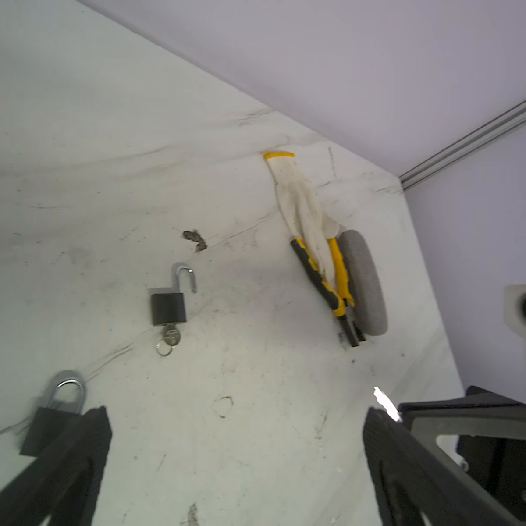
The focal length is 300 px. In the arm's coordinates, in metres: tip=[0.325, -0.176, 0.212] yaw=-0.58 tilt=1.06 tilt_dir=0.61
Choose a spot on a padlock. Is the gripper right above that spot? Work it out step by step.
Padlock: at (167, 302)
Going straight down, the gripper lands at: (105, 428)
Error right in the picture ≈ 0.035 m
Error up in the picture ≈ 0.100 m
Picture right, in the arm's axes = (cos(yaw), sin(yaw)) = (cos(-0.58), sin(-0.58)) = (0.836, -0.548)
Picture up, in the arm's axes = (-sin(yaw), cos(yaw)) = (0.548, 0.836)
Move = error right × picture right + error up × picture up = 0.035 × (0.836, -0.548) + 0.100 × (0.548, 0.836) = (0.084, 0.064) m
New position = tip + move = (0.325, -0.176) + (0.084, 0.064) = (0.409, -0.112) m
Distance to move = √(0.084² + 0.064²) = 0.106 m
Lined up (within 0.02 m)? 0.106 ≥ 0.02, so no
